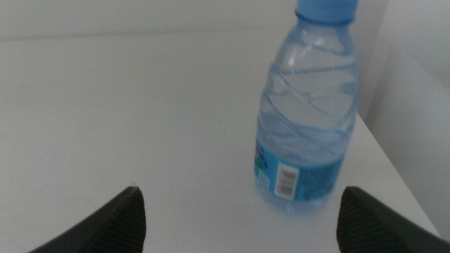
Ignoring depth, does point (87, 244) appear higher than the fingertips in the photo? No.
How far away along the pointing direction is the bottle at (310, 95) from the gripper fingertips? 7.5 centimetres.
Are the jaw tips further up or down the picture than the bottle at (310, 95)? Down.
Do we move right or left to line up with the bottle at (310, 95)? Right.
